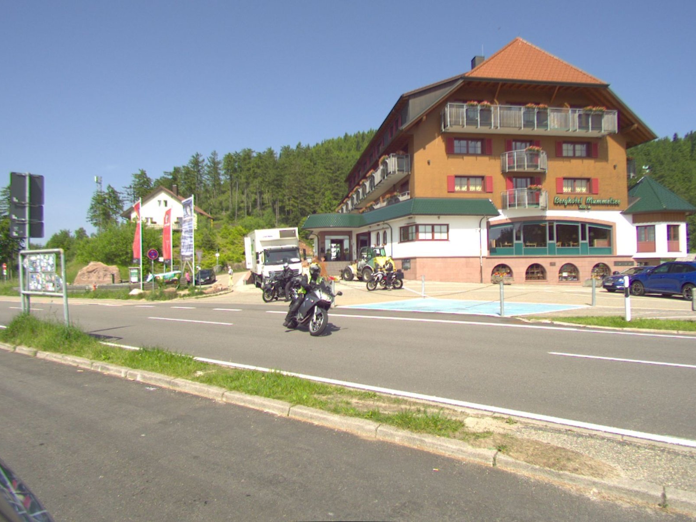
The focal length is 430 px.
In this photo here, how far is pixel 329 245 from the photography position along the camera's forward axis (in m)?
42.6

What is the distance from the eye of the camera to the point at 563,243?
40785 millimetres

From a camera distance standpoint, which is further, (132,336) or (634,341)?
(132,336)

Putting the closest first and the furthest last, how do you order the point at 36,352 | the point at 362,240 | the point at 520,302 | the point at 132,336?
the point at 36,352 < the point at 132,336 < the point at 520,302 < the point at 362,240

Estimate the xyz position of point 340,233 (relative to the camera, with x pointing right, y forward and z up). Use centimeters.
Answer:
(-74, 4275, 260)

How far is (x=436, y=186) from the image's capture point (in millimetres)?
33380

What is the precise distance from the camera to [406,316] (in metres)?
13.4

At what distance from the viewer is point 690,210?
1344 inches

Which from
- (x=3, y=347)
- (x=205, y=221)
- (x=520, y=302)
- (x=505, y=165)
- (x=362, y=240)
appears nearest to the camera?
(x=3, y=347)

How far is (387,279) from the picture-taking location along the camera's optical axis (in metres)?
24.1

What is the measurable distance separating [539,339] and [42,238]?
34.0 feet

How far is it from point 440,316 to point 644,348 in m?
6.27

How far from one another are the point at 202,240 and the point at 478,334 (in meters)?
56.6

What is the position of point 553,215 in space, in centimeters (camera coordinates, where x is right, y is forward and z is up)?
(1655, 3491, 352)

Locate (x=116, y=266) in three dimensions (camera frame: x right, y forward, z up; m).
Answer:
(-25.93, 48.59, -0.64)

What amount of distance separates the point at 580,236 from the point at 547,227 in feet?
9.96

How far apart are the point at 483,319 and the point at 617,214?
30.1 m

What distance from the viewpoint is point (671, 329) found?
31.1 feet

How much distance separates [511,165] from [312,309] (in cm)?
2904

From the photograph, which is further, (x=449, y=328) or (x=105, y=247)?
(x=105, y=247)

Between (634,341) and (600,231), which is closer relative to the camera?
(634,341)

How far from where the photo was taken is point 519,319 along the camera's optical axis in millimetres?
12261

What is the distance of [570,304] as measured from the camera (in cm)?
1660
